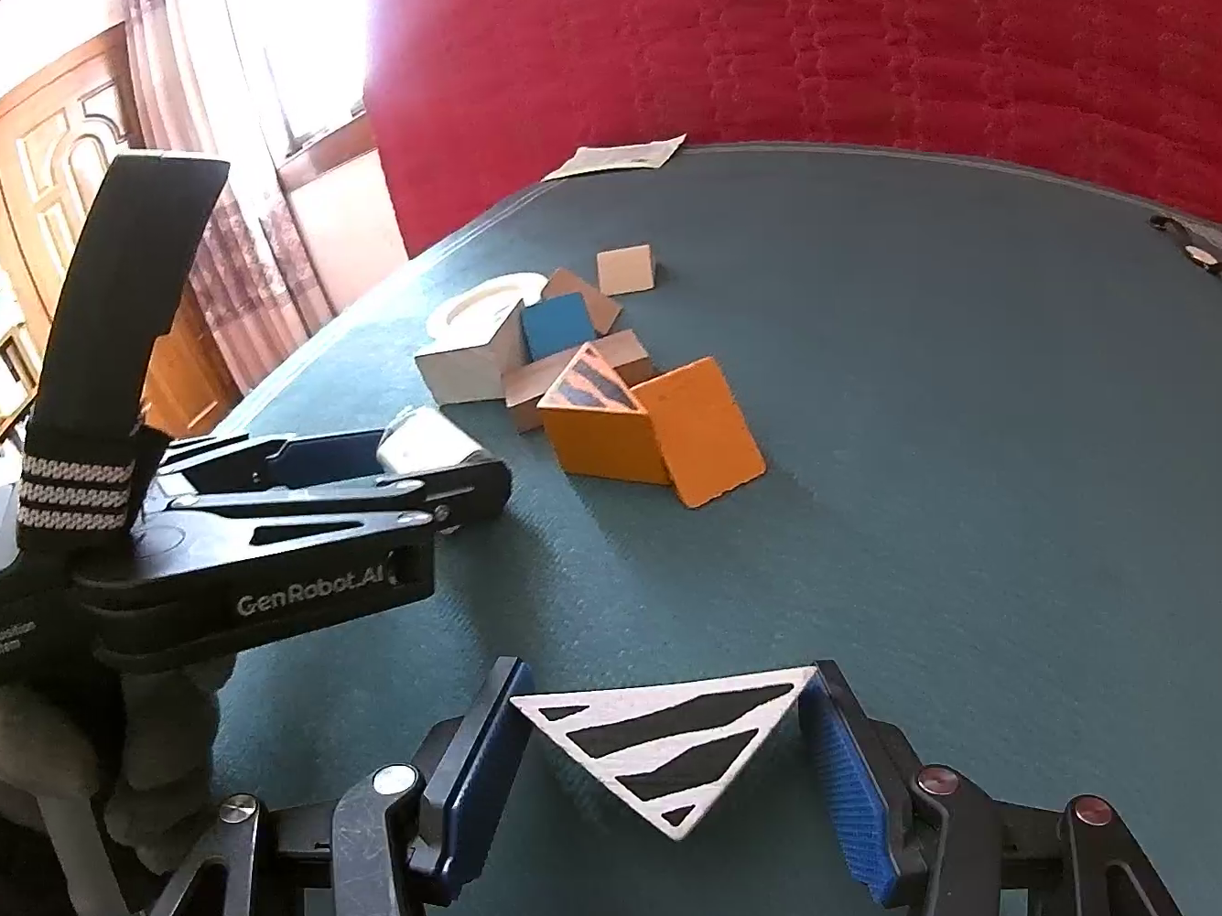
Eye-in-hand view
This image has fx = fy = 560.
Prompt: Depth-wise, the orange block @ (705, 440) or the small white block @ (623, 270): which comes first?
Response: the orange block

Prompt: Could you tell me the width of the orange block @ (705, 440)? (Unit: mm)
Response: 29 mm

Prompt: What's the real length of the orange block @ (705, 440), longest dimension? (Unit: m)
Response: 0.04 m

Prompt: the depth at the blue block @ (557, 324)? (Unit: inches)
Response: 9 in

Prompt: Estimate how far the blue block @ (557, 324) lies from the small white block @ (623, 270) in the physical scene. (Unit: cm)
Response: 7 cm

